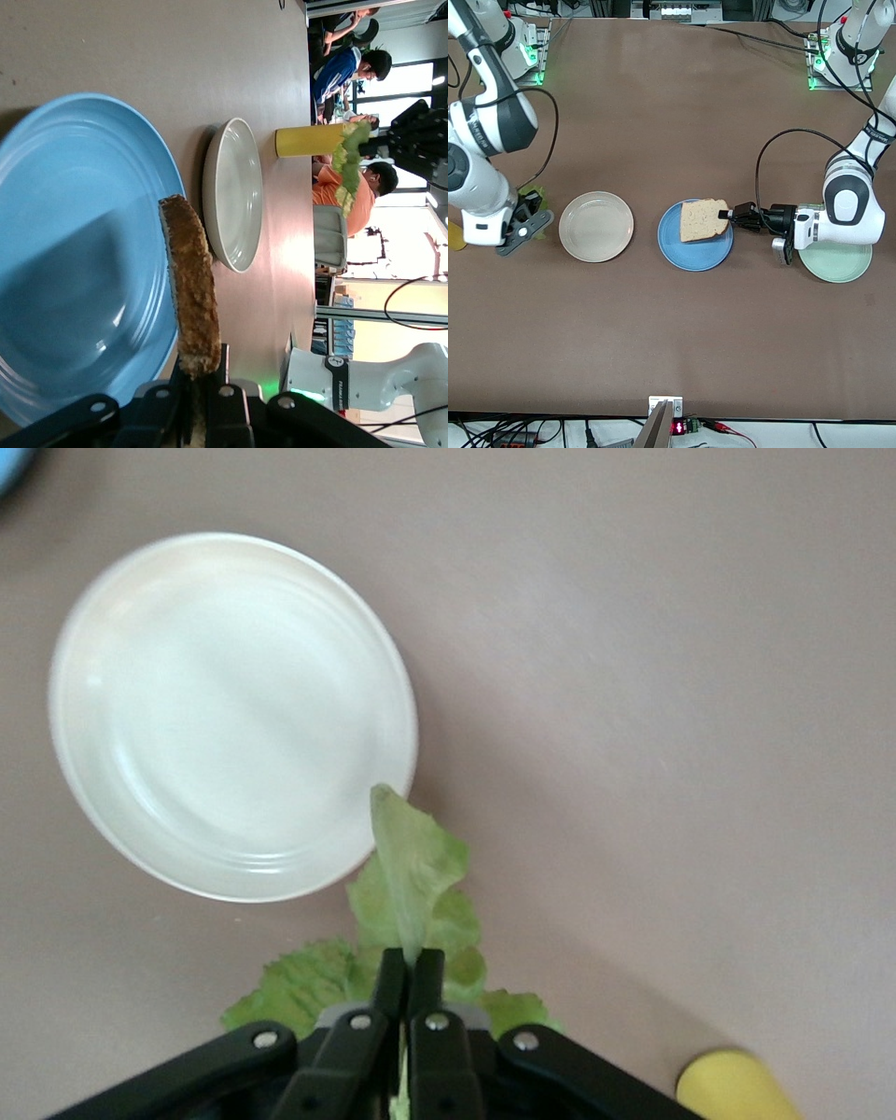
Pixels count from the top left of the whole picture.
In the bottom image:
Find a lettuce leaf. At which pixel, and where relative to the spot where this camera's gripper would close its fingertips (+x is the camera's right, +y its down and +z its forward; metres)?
(409,869), offset (-0.002, -0.034, 0.001)

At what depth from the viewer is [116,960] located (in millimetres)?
354

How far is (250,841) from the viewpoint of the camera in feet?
1.06

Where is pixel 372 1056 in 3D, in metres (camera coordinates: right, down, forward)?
(-0.015, 0.052, 0.104)

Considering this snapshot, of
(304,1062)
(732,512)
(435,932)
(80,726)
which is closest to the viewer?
(304,1062)

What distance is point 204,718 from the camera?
0.31m

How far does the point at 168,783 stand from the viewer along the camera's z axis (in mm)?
319

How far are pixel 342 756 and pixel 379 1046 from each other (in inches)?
8.60

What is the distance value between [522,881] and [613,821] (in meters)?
0.06

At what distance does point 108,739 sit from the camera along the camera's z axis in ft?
1.02

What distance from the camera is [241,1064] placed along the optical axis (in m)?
0.10

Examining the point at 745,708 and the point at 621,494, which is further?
the point at 745,708

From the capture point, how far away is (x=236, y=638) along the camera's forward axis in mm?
298

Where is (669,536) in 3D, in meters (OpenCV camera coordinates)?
(0.115, -0.131, 0.282)

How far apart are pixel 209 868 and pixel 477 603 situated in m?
0.22

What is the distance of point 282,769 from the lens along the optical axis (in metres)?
0.31

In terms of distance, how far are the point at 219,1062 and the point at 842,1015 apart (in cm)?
38.7

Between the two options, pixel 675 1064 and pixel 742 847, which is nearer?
pixel 742 847
